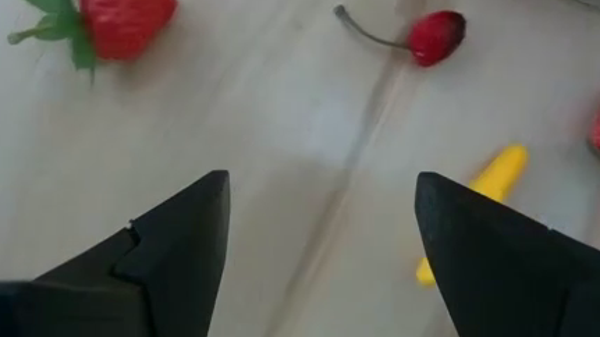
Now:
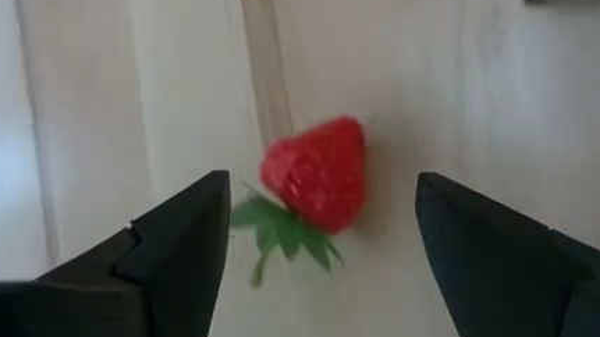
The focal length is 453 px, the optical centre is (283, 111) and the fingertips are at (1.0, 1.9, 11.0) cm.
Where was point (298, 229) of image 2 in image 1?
[77, 31]
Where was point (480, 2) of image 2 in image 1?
out of view
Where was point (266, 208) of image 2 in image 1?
[63, 0]
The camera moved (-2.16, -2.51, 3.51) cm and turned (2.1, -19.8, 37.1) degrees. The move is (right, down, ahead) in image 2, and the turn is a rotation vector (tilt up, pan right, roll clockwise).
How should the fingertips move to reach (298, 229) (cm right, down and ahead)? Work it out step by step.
Match in image 1: (77, 31)
Lens distortion: small
With the camera's turn undone = (77, 31) rotated by (-2.1, 19.8, -37.1) degrees = (236, 134)
Disparity in y = 134 - 229 = -95 px
Pixels from centre = 134 - 111 = 23 px
Depth = (focal length * move down - pixels from centre * move ahead) / disparity = (453 * (-2.51) - 23 * 3.51) / (-95) = (-1137.03 - 80.73) / (-95) = -1217.76 / (-95) = 12.8 cm
Right of the camera = (x - centre x) * depth / focal length = (298 - 283) * 12.8 / 453 = 0.4 cm
Down from the camera = (y - centre y) * depth / focal length = (229 - 111) * 12.8 / 453 = 3.3 cm
From the fingertips = (right, down, depth) - fingertips = (0.4, 3.3, 12.8) - (1.0, 1.9, 11.0) = (-0.6, 1.4, 1.8) cm
Between the fingers? no
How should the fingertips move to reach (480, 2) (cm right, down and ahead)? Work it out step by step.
Match in image 1: out of view, so can't triangulate
Depth by eye ≈ 13.7 cm
Right of the camera = (x - centre x) * depth / focal length = (480 - 283) * 13.7 / 453 = 6.0 cm
Down from the camera = (y - centre y) * depth / focal length = (2 - 111) * 13.7 / 453 = -3.3 cm
From the fingertips = (right, down, depth) - fingertips = (6.0, -3.3, 13.7) - (1.0, 1.9, 11.0) = (5.0, -5.2, 2.7) cm
Between the fingers? no
